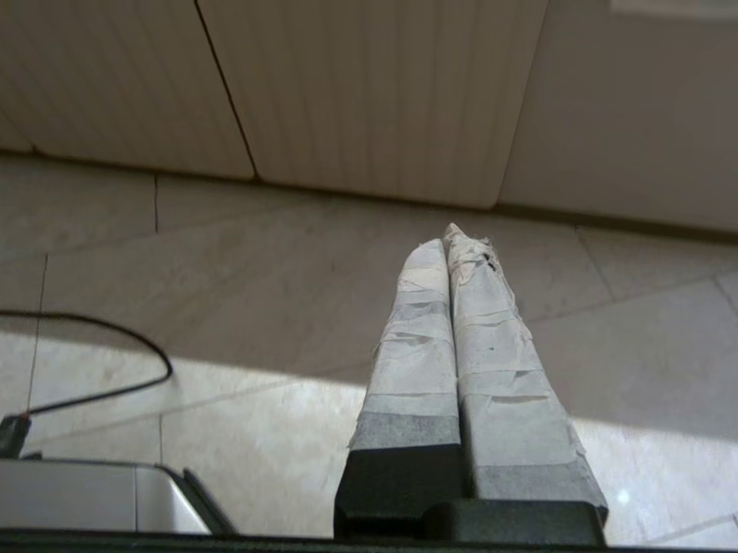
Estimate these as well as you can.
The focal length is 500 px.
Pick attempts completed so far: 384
Question: Tell which is farther away: the spot at <373, 93> or the spot at <252, 137>.
Answer: the spot at <252, 137>

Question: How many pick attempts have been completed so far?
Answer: 384 pick attempts

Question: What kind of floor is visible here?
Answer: Pale, stone-like tiles

Question: Depth to the spot at <32, 348>, please. Report lengths in inches.
Answer: approximately 32.2 in

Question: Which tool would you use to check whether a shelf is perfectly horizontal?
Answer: A spirit level

Question: Looking at this photo, is the spot at <497, 61> or the spot at <728, 208> farther from where the picture was taken?
Answer: the spot at <728, 208>

Question: For this image, determine the depth of the spot at <270, 311>. Report lengths in inches.
Answer: approximately 32.5 in

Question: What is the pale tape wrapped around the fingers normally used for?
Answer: Wrapping, sticking or adding grip

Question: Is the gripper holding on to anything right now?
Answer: No, nothing

